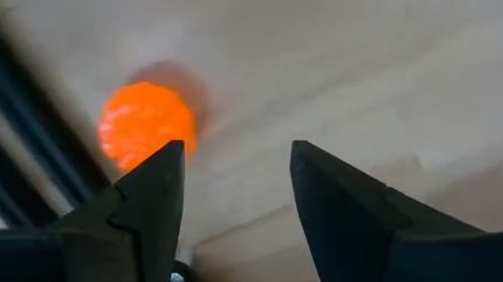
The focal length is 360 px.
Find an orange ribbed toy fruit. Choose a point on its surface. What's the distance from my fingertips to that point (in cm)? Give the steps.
Where the fingertips would meet: pixel (245, 159), depth: about 11.0 cm
Orange ribbed toy fruit: pixel (148, 117), depth: about 17.4 cm
Ahead = object depth - fingertip depth = 17.4 - 11.0 = 6.4 cm
Right of the fingertips: about -4.1 cm
Down from the fingertips: about -0.9 cm
Total distance = sqrt(ahead^2 + right^2 + down^2) = sqrt(6.4^2 + (-4.1)^2 + (-0.9)^2) = 7.7 cm
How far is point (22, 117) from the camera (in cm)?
20.5
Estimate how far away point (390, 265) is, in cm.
5.9
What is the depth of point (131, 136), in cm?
17.4
